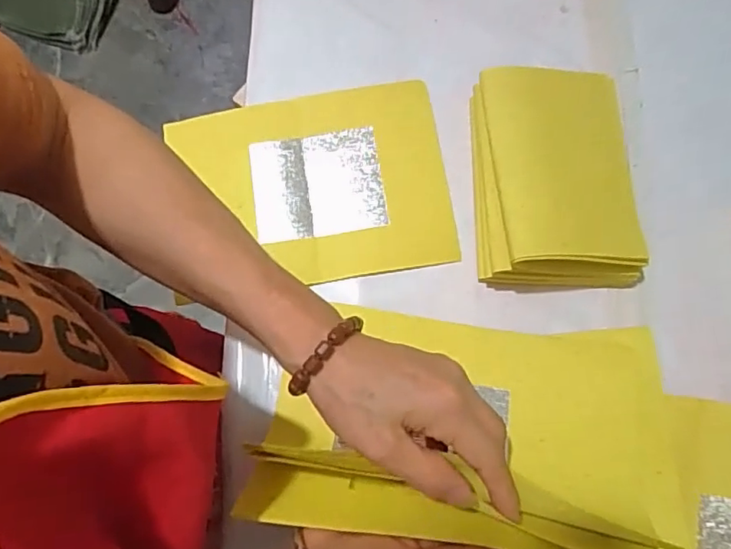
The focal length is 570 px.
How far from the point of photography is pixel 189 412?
227mm

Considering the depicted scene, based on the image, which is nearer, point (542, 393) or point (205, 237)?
point (205, 237)

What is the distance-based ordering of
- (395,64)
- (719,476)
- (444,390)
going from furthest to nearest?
(395,64)
(719,476)
(444,390)

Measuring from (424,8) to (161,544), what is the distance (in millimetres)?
472

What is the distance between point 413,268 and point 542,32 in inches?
10.00

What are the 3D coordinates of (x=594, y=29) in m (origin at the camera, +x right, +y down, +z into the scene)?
(0.209, -0.223, 0.515)

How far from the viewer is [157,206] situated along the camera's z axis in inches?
11.47

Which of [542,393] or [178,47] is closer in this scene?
[542,393]

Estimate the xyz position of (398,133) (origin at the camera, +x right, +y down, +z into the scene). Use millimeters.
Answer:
(28, -121, 483)

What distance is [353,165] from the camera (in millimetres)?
472

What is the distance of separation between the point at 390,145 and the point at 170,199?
0.233 metres

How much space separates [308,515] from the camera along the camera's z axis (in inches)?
11.98

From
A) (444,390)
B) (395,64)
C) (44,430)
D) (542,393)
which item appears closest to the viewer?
(44,430)

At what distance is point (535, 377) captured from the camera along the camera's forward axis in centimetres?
37.3

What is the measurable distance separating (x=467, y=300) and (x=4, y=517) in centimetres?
35.4

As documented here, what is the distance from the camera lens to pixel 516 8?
0.514 meters

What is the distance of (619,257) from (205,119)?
1.159 ft

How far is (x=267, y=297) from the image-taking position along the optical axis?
291mm

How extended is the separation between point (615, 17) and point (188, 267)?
0.455m

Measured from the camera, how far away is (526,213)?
40.3cm

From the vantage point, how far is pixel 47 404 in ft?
0.569

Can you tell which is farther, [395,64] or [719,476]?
[395,64]

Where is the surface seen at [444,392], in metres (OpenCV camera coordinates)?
(0.037, 0.056, 0.267)
